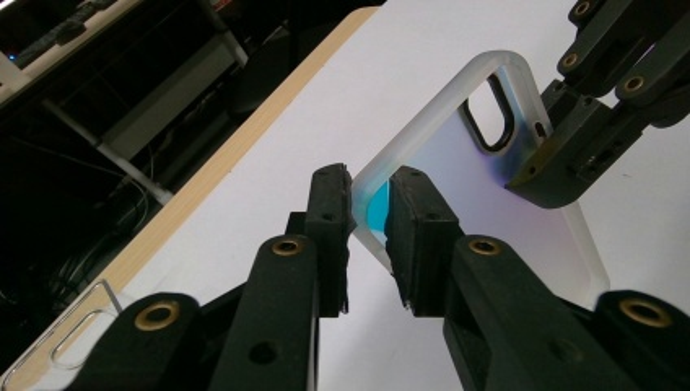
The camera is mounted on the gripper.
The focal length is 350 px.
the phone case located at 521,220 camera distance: 137 mm.
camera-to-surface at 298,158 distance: 403 mm.
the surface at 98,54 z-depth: 903 mm.
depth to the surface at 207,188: 472 mm.
